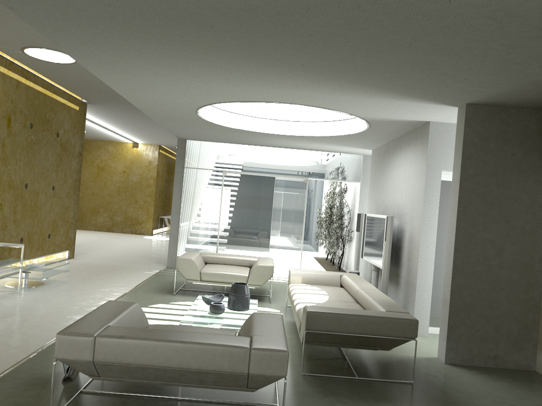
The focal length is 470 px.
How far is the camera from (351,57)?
3715 mm

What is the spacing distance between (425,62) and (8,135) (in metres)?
6.21

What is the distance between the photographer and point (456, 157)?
16.3ft

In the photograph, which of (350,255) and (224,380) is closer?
(224,380)

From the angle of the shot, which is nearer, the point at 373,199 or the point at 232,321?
the point at 232,321

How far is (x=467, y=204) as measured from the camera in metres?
4.85

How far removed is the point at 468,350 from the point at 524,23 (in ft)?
11.0

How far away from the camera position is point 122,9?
123 inches

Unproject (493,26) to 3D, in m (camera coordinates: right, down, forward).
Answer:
(1.37, -1.09, 2.90)

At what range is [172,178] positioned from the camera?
1996 cm

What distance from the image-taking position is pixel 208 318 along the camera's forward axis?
508 cm

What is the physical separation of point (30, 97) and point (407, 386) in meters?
7.06

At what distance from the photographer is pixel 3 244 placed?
622cm

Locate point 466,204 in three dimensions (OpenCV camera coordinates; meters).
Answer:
(2.01, 0.01, 4.85)

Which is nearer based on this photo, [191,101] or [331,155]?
[191,101]

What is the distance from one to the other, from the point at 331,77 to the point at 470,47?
1.34 metres

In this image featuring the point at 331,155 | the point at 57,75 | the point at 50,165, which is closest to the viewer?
the point at 57,75

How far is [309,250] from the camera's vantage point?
52.4ft

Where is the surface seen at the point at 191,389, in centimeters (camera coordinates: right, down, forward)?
(-62, 145, 366)

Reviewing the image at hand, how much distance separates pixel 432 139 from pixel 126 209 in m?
13.2

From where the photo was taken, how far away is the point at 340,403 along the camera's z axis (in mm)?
3632

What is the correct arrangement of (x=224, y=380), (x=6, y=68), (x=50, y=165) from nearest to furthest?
(x=224, y=380) < (x=6, y=68) < (x=50, y=165)

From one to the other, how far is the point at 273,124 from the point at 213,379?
553cm
